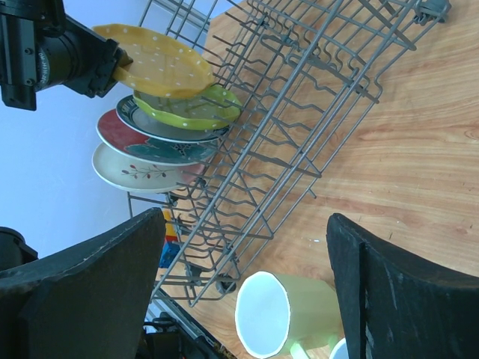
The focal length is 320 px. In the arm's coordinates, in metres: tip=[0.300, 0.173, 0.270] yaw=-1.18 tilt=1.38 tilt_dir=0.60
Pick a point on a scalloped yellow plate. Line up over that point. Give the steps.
Scalloped yellow plate: at (188, 114)
Going straight down, the gripper lands at: (451, 265)
Offset right in the picture ≈ -0.292 m
Offset up in the picture ≈ 0.261 m
Picture right, in the arm's axes = (cos(yaw), sin(yaw)) = (cos(-1.18), sin(-1.18)) = (0.381, -0.925)
Picture up, in the arm's axes = (-sin(yaw), cos(yaw)) = (0.925, 0.381)
Move = offset right × picture right + offset up × picture up = -0.292 × (0.381, -0.925) + 0.261 × (0.925, 0.381) = (0.130, 0.370) m
New position = tip + move = (0.300, 0.173) + (0.130, 0.370) = (0.430, 0.543) m
Length of the move = √(0.130² + 0.370²) = 0.392 m
Lined up before the move (within 0.02 m)? 0.392 ≥ 0.02, so no
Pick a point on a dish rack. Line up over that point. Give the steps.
Dish rack: at (310, 51)
Going straight down, the gripper lands at: (451, 265)
Offset right in the picture ≈ -0.024 m
Offset up in the picture ≈ 0.180 m
Picture right, in the arm's axes = (cos(yaw), sin(yaw)) = (cos(-1.18), sin(-1.18)) = (0.381, -0.925)
Picture up, in the arm's axes = (-sin(yaw), cos(yaw)) = (0.925, 0.381)
Move = offset right × picture right + offset up × picture up = -0.024 × (0.381, -0.925) + 0.180 × (0.925, 0.381) = (0.157, 0.091) m
New position = tip + move = (0.300, 0.173) + (0.157, 0.091) = (0.457, 0.264) m
Length of the move = √(0.157² + 0.091²) = 0.181 m
Lined up before the move (within 0.02 m)? 0.181 ≥ 0.02, so no
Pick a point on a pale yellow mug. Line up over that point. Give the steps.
Pale yellow mug: at (296, 329)
Going straight down, the gripper lands at: (451, 265)
Offset right in the picture ≈ -0.111 m
Offset up in the picture ≈ -0.055 m
Picture right, in the arm's axes = (cos(yaw), sin(yaw)) = (cos(-1.18), sin(-1.18)) = (0.381, -0.925)
Picture up, in the arm's axes = (-sin(yaw), cos(yaw)) = (0.925, 0.381)
Move = offset right × picture right + offset up × picture up = -0.111 × (0.381, -0.925) + (-0.055) × (0.925, 0.381) = (-0.093, 0.082) m
New position = tip + move = (0.300, 0.173) + (-0.093, 0.082) = (0.207, 0.255) m
Length of the move = √((-0.093)² + 0.082²) = 0.124 m
Lined up before the move (within 0.02 m)? 0.124 ≥ 0.02, so no
